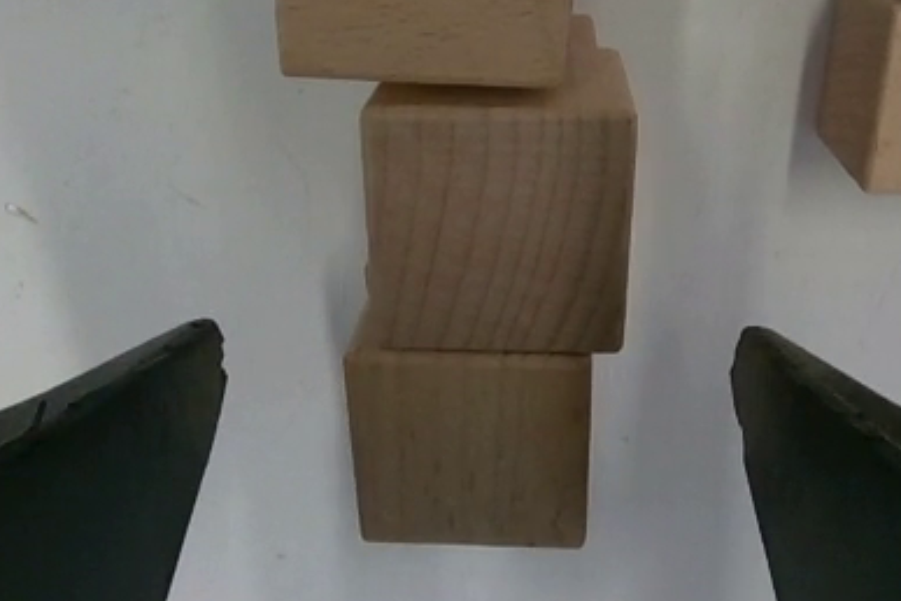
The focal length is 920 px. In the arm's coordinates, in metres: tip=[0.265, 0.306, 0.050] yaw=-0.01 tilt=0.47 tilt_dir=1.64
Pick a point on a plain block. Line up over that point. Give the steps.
Plain block: pixel (471, 443)
Going straight down, the gripper lands at: (475, 344)
Offset right in the picture ≈ 0.003 m
Offset up in the picture ≈ 0.007 m (measured in the arm's xy plane; from this camera angle, the point appears below the landing spot)
Picture right, in the arm's axes = (cos(yaw), sin(yaw)) = (cos(-0.01), sin(-0.01)) = (1.000, -0.010)
Picture up, in the arm's axes = (-sin(yaw), cos(yaw)) = (0.010, 1.000)
Move = offset right × picture right + offset up × picture up = 0.003 × (1.000, -0.010) + 0.007 × (0.010, 1.000) = (0.003, 0.007) m
Goal = tip + move = (0.265, 0.306) + (0.003, 0.007) = (0.268, 0.313) m
Length of the move = √(0.003² + 0.007²) = 0.008 m
Lined up before the move (within 0.02 m)? 0.008 < 0.02, so yes
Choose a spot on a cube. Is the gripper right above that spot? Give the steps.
Cube: pixel (497, 189)
Going straight down, the gripper lands at: (475, 344)
Offset right in the picture ≈ 0.007 m
Offset up in the picture ≈ 0.041 m
Picture right, in the arm's axes = (cos(yaw), sin(yaw)) = (cos(-0.01), sin(-0.01)) = (1.000, -0.010)
Picture up, in the arm's axes = (-sin(yaw), cos(yaw)) = (0.010, 1.000)
Move = offset right × picture right + offset up × picture up = 0.007 × (1.000, -0.010) + 0.041 × (0.010, 1.000) = (0.007, 0.041) m
Goal = tip + move = (0.265, 0.306) + (0.007, 0.041) = (0.272, 0.347) m
Length of the move = √(0.007² + 0.041²) = 0.042 m
Lined up (within 0.02 m)? 0.042 ≥ 0.02, so no
